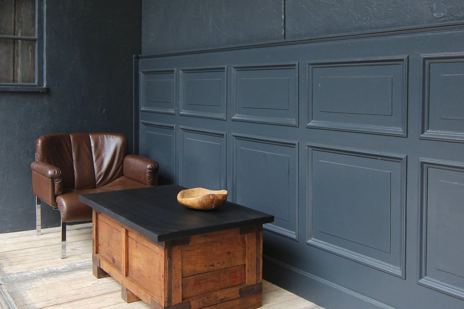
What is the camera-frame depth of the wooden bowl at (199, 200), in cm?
285.4
